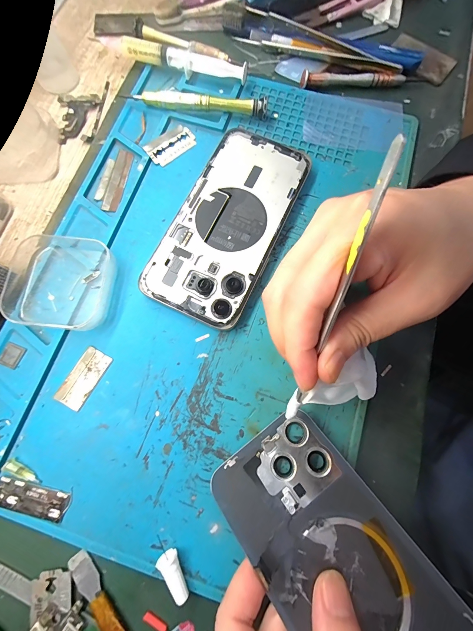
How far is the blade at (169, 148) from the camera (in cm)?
21.4
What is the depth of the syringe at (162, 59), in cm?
22.6
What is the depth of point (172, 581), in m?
0.137
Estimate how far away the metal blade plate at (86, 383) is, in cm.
17.0
